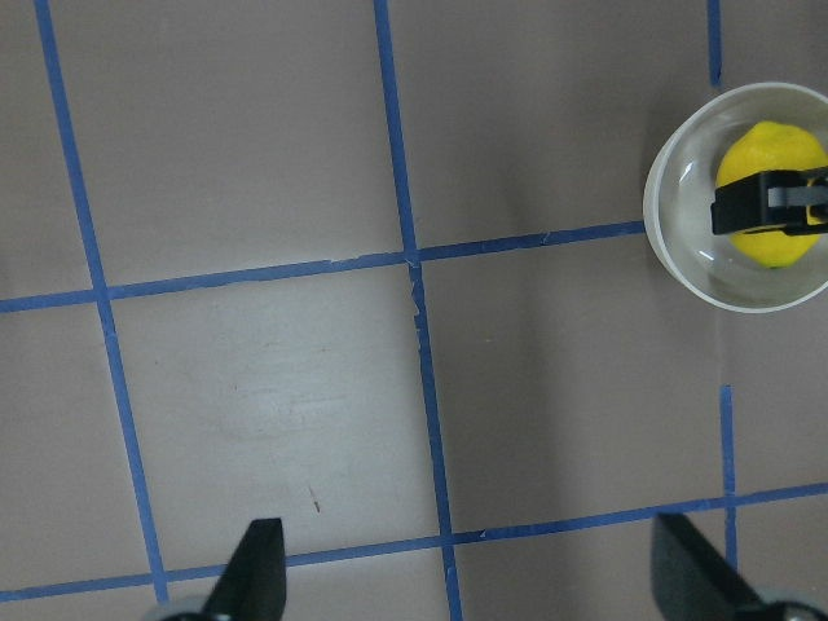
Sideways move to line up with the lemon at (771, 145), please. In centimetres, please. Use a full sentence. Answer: The horizontal offset in the image from the tool tip to the lemon at (771, 145) is 21.7 centimetres right.
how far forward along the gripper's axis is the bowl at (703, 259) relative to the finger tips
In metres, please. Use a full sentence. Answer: The gripper's remaining advance to be level with the bowl at (703, 259) is 0.310 metres.
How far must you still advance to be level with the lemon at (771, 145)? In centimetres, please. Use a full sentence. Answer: Along the gripper's pointing direction, the lemon at (771, 145) lies ahead of the fingertips by 25.0 centimetres.
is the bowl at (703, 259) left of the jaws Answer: no
